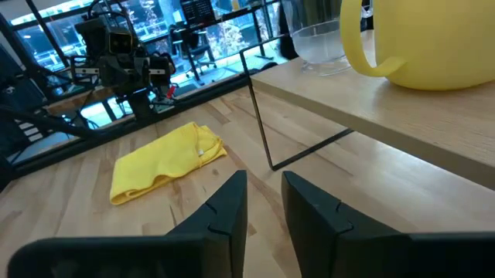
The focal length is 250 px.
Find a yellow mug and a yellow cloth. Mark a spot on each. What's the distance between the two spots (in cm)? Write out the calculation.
Yellow mug: pixel (435, 33), depth ≈ 13.4 cm
Yellow cloth: pixel (162, 161), depth ≈ 46.5 cm
Difference in the image plane ≈ 27.6 cm
Depth difference = 46.5 − 13.4 = 33.1 cm
Total distance = √(difference in the image plane² + depth difference²) = √(27.6² + 33.1²) = 43.1 cm
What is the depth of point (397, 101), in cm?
16.5
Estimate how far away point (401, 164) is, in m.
0.322
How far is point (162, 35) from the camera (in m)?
4.462
